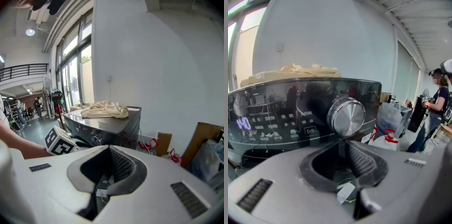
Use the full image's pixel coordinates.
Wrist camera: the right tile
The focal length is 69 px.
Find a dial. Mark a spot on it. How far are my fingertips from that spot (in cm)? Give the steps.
Where the fingertips would meet: pixel (347, 138), depth ~ 11.0 cm
Dial: pixel (346, 117), depth ~ 10.8 cm
Ahead = object depth - fingertip depth = 10.8 - 11.0 = -0.2 cm
Right of the fingertips ~ -0.2 cm
Down from the fingertips ~ -3.6 cm
Straight-line distance = sqrt(ahead**2 + right**2 + down**2) = sqrt((-0.2)**2 + (-0.2)**2 + (-3.6)**2) = 3.6 cm
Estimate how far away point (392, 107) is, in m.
1.042
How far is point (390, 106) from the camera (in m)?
1.076
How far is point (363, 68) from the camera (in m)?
0.919
